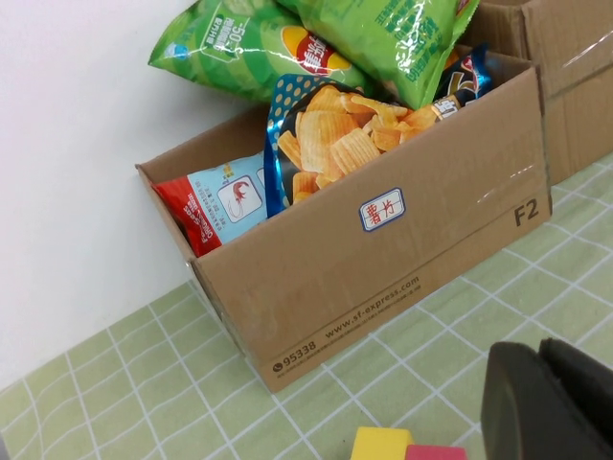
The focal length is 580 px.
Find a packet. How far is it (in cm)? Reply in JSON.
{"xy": [235, 47], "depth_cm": 47.3}
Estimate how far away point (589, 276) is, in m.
0.48
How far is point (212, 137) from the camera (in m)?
0.58
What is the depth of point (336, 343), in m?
0.49
